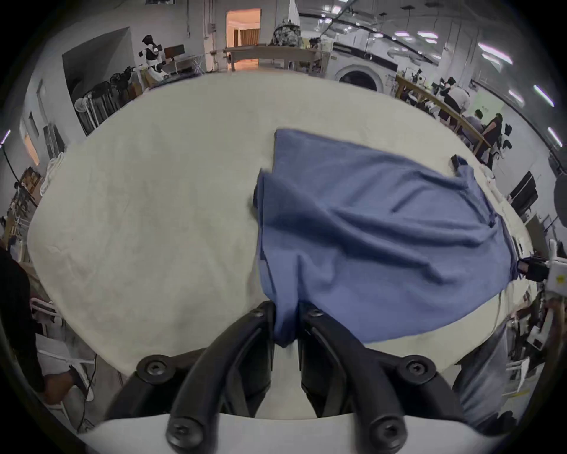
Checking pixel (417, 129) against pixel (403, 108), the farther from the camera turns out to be pixel (403, 108).
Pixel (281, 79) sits 0.509 m from the camera.
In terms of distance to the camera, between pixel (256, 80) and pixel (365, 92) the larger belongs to pixel (365, 92).
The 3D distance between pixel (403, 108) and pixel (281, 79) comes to 0.622 m.
